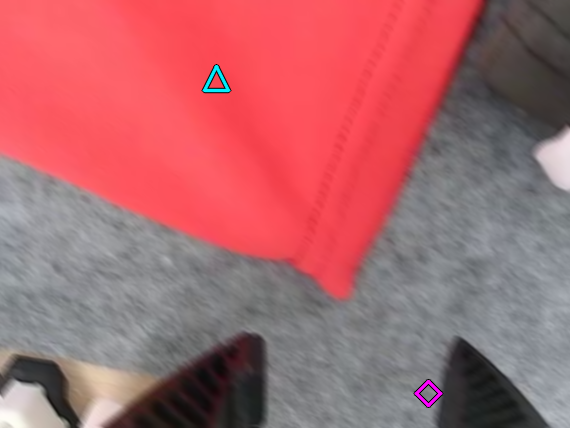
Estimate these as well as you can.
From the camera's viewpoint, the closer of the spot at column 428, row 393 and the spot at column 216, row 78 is the spot at column 216, row 78.
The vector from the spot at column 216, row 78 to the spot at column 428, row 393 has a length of 11.7 cm.
